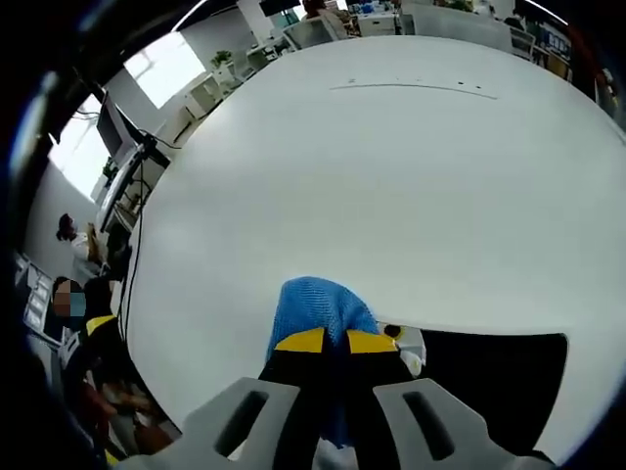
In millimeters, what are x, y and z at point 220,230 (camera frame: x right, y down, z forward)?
(-121, -9, 221)

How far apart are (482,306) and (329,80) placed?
0.45 m

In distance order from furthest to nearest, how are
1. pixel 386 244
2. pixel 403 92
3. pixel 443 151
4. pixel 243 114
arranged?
1. pixel 243 114
2. pixel 403 92
3. pixel 443 151
4. pixel 386 244

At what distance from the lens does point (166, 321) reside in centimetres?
19.3

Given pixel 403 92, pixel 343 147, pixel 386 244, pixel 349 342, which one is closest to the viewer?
pixel 349 342

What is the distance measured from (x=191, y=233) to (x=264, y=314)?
0.560 feet

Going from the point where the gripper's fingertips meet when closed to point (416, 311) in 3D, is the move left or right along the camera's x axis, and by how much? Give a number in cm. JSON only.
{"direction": "right", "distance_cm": 5.2}

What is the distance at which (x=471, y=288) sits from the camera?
0.12 metres

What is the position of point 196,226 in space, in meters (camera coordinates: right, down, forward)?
(-0.174, -0.015, 0.243)

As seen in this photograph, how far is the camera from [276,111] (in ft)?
1.06

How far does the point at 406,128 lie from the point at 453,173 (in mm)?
86

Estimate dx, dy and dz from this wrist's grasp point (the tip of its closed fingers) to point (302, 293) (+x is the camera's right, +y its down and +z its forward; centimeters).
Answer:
(-2.3, -2.3, -1.1)

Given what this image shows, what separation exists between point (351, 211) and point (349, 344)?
117 millimetres

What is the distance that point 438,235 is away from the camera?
0.14m

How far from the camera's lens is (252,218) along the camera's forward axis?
0.21 m

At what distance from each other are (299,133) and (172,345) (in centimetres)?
32.5

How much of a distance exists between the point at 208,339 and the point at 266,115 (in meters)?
0.37

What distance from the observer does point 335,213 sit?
0.18m

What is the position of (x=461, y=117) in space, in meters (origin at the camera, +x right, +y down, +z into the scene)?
(0.185, -0.162, 0.194)

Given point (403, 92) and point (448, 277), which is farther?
point (403, 92)

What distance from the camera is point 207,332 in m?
0.17

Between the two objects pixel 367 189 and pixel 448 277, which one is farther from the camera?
pixel 367 189

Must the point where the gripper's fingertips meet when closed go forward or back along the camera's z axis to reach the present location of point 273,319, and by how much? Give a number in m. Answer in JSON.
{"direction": "forward", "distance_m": 0.027}

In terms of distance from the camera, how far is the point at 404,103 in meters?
0.23

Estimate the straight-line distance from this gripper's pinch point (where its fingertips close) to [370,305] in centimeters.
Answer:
2.5

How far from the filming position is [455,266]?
0.13 metres

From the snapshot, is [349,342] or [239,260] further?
[239,260]
